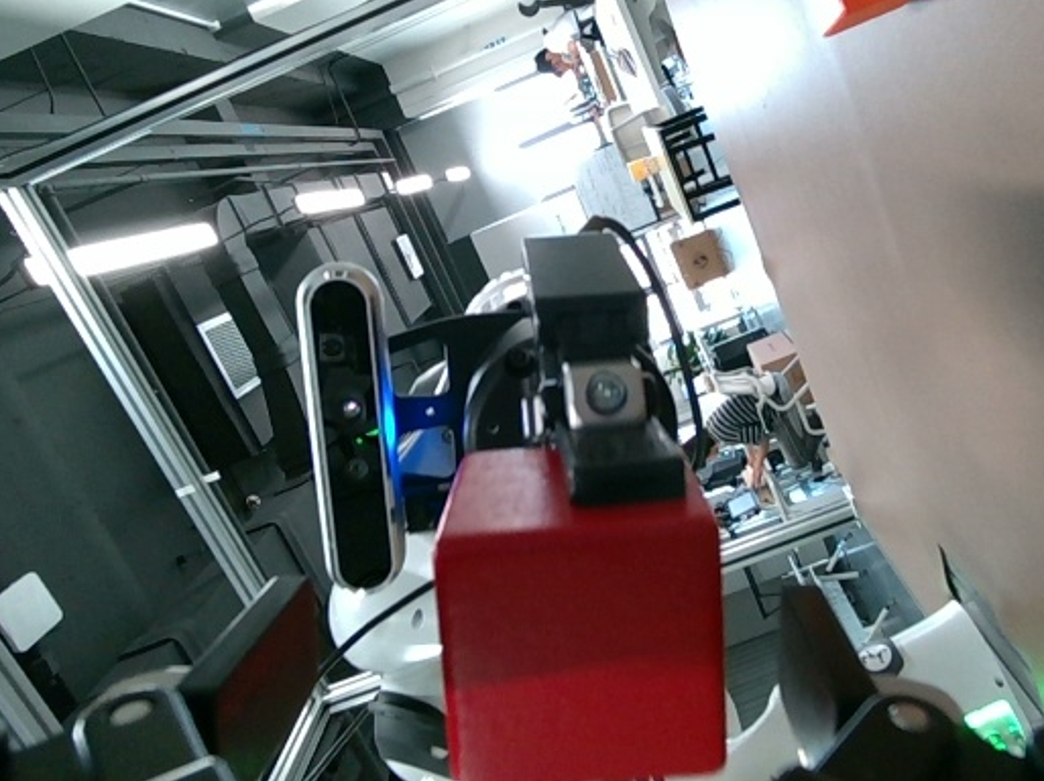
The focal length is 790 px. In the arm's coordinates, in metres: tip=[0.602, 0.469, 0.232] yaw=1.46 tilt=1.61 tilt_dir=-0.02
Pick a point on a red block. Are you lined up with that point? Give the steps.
Red block: pixel (583, 637)
Where the gripper would land, going straight down: (555, 601)
Gap right in the image ≈ 0.015 m
Gap up in the image ≈ -0.006 m
Image right, in the arm's axes = (cos(yaw), sin(yaw)) = (cos(1.46), sin(1.46)) = (0.111, 0.994)
Image up, in the arm's axes = (-sin(yaw), cos(yaw)) = (-0.994, 0.111)
Move = gap right × image right + gap up × image up = 0.015 × (0.111, 0.994) + (-0.006) × (-0.994, 0.111) = (0.008, 0.014) m
Target = tip + move = (0.602, 0.469) + (0.008, 0.014) = (0.610, 0.483) m
Distance to move = √(0.008² + 0.014²) = 0.016 m
Lined up (within 0.02 m)? 0.016 < 0.02, so yes
